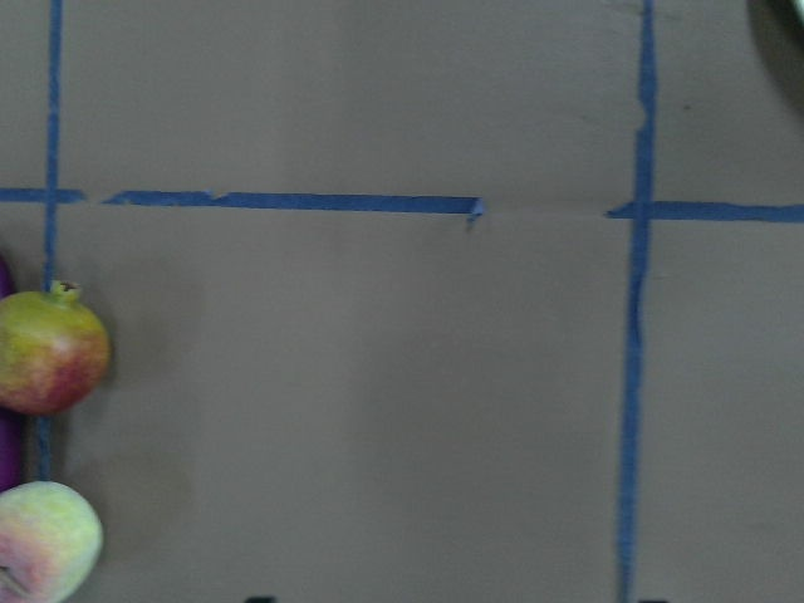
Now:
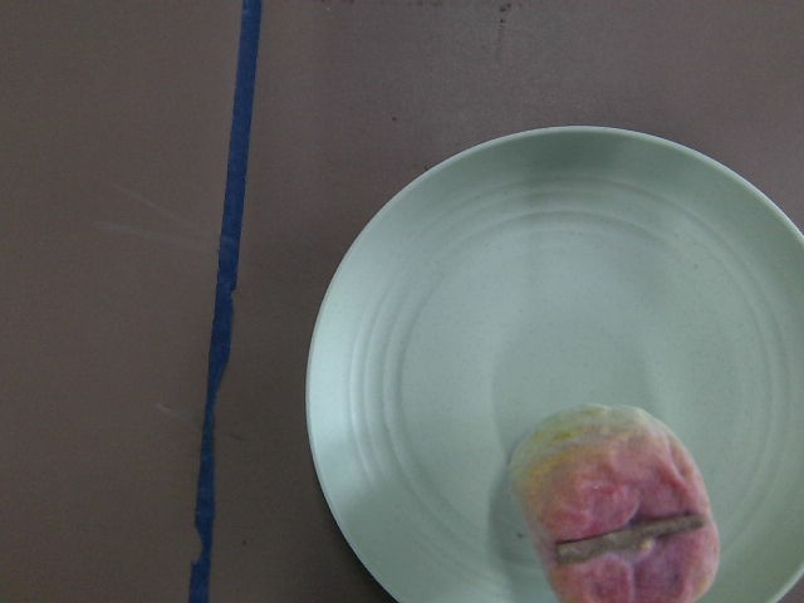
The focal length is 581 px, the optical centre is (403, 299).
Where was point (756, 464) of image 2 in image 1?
out of view
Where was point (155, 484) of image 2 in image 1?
[598, 67]
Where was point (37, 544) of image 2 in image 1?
[490, 132]
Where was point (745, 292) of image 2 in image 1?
out of view
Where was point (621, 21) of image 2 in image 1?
out of view
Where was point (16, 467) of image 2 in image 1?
[469, 70]
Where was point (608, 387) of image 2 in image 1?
out of view
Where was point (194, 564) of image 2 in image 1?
[638, 131]
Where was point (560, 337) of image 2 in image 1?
out of view
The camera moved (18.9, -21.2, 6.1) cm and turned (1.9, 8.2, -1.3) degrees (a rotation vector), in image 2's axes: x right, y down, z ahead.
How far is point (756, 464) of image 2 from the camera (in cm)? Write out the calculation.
Same point in image 1: out of view, so can't triangulate
Depth ≈ 25.6 cm
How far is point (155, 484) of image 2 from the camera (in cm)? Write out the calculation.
Same point in image 1: (598, 67)
Lens distortion: small
Corrected for the turn = (598, 67) rotated by (-1.9, -8.2, 1.3) degrees = (512, 100)
Shift in y = 100 - 484 = -384 px
Pixels from centre = 100 - 299 = -199 px
Depth = (focal length × move down - pixels from centre × move ahead) / shift = (581 × (-21.2) - (-199) × 6.1) / (-384) = (-12317.2 - (-1213.9)) / (-384) = -11103.3 / (-384) = 28.9 cm
